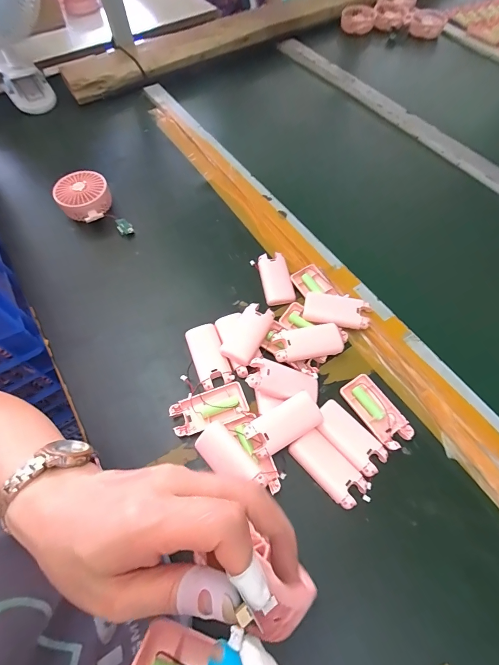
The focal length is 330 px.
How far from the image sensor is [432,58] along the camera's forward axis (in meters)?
0.875

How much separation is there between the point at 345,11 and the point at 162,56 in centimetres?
48.7

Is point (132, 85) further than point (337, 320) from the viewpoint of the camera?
Yes

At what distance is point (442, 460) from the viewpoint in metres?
0.406

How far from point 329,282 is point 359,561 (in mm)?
358

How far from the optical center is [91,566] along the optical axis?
0.491ft

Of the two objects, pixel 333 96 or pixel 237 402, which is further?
pixel 333 96

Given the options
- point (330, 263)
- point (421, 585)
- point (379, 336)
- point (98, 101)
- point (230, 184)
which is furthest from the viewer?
point (98, 101)

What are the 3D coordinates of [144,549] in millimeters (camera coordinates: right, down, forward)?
(-47, 97, 147)

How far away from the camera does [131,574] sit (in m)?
0.158

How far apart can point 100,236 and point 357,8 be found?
2.874ft

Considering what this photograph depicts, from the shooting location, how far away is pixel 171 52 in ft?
2.483

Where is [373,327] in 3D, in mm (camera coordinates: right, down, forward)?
(176, -7, 467)

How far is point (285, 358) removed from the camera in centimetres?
44.1

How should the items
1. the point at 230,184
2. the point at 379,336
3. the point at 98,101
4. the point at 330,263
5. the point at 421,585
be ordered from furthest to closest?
the point at 98,101 → the point at 230,184 → the point at 330,263 → the point at 379,336 → the point at 421,585

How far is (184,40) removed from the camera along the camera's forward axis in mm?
781

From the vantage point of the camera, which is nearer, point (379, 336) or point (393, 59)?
point (379, 336)

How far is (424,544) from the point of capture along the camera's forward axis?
0.359 meters

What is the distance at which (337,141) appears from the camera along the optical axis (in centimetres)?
81.1

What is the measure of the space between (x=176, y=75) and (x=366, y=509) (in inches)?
37.48

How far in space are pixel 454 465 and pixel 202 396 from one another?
32.2cm

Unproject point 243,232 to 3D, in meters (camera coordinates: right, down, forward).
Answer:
(-0.010, -0.171, 0.565)

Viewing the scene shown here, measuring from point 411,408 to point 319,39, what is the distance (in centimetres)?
98.5
